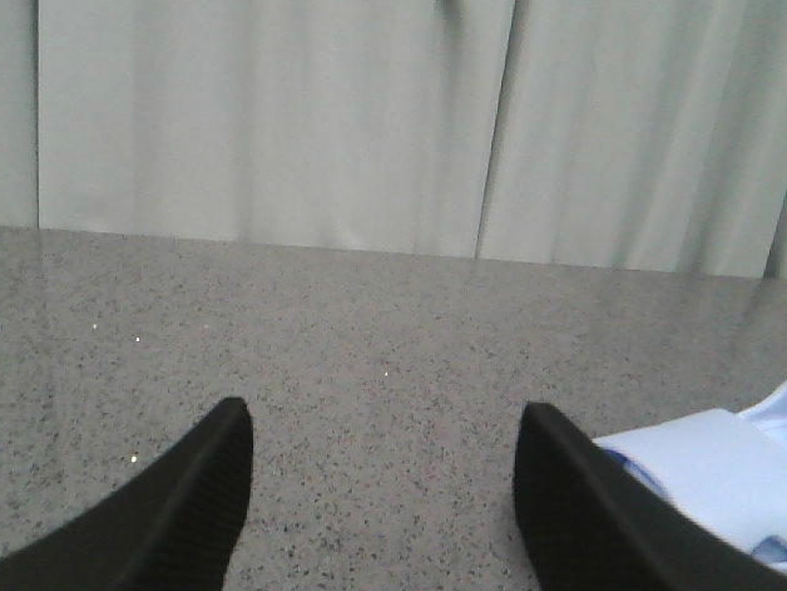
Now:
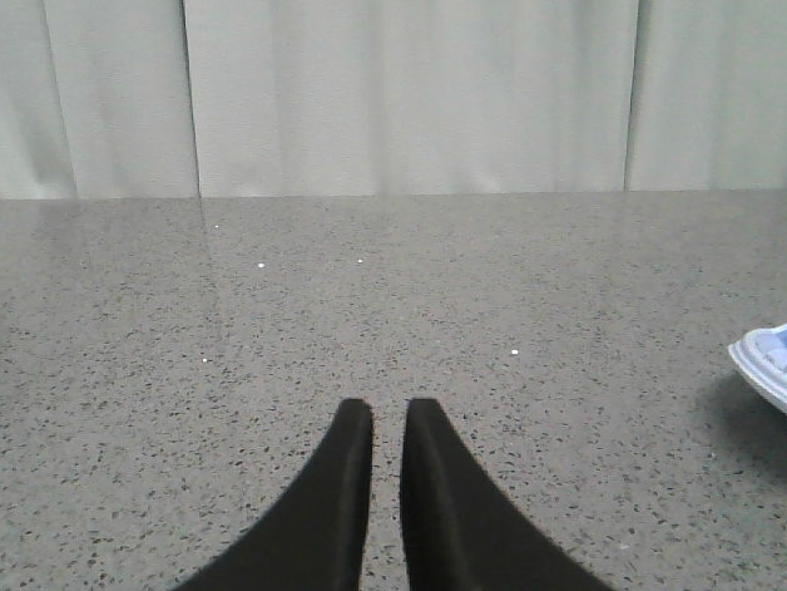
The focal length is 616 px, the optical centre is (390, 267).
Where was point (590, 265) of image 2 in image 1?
[432, 343]
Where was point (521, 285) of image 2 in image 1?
[365, 364]
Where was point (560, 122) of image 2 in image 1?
[423, 187]
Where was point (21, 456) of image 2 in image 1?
out of view
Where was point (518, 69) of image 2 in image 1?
[387, 134]
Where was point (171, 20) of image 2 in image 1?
[19, 34]
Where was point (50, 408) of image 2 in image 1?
out of view
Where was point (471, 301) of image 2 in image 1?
[313, 382]
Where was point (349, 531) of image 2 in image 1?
on the gripper
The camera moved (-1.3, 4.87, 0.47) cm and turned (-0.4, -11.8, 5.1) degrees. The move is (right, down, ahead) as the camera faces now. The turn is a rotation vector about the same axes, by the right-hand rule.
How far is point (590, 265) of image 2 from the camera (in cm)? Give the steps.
Match in image 1: (432, 343)
Lens distortion: small
Corrected for the turn = (432, 343) rotated by (0.4, 11.8, -5.1) degrees = (570, 331)
Parallax in y = 331 − 265 = 66 px
Pixels from centre = 331 − 267 = 64 px
Depth = (focal length × move down − pixels from centre × move ahead) / parallax = (616 × 4.87 − 64 × 0.47) / 66 = (2999.92 − 30.08) / 66 = 2969.84 / 66 = 45.0 cm
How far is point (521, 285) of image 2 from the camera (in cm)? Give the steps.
Match in image 1: (365, 364)
Lens distortion: small
Corrected for the turn = (365, 364) rotated by (0.4, 11.8, -5.1) degrees = (501, 357)
Parallax in y = 357 − 285 = 72 px
Pixels from centre = 357 − 267 = 90 px
Depth = (focal length × move down − pixels from centre × move ahead) / parallax = (616 × 4.87 − 90 × 0.47) / 72 = (2999.92 − 42.3) / 72 = 2957.62 / 72 = 41.1 cm
